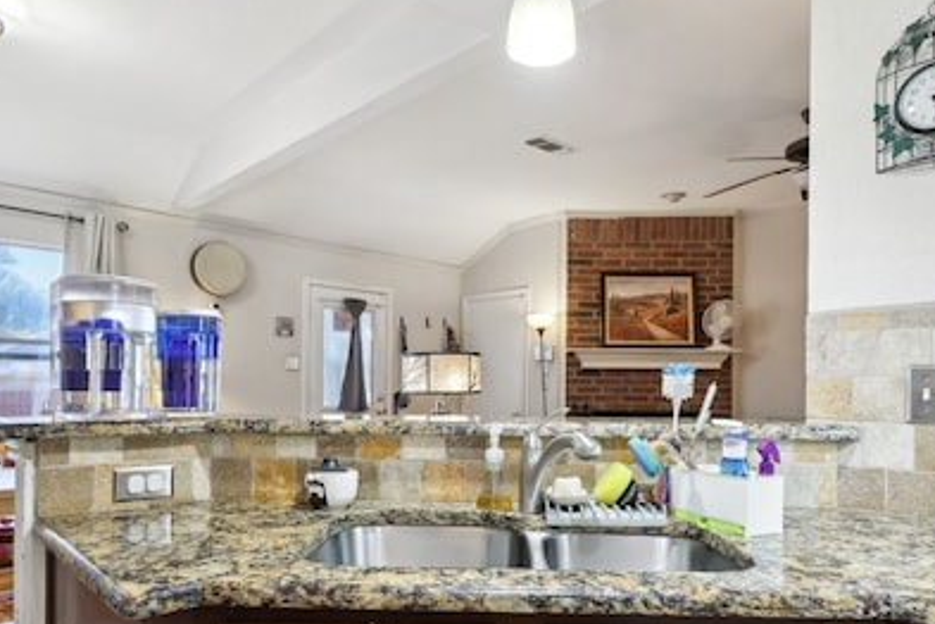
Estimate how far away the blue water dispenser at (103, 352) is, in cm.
145.4
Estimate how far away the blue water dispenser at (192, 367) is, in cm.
154.8
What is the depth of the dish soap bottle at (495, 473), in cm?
145.4
